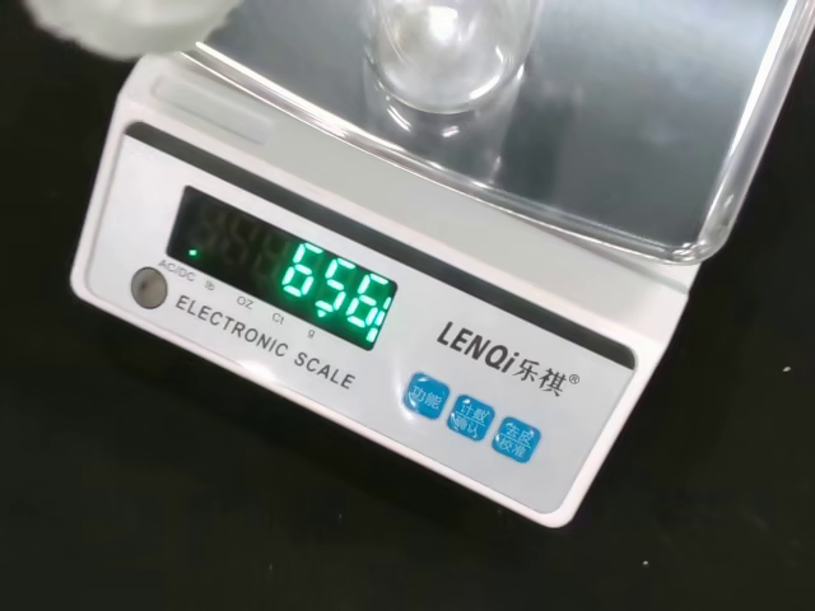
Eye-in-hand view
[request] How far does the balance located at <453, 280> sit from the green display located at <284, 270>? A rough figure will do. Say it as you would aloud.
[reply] Six centimetres
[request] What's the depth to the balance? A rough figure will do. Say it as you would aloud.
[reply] Twenty-four centimetres
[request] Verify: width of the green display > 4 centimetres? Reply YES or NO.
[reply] NO
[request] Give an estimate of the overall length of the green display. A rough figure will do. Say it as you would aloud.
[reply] Eight centimetres
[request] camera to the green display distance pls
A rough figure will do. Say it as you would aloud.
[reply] Twenty-six centimetres
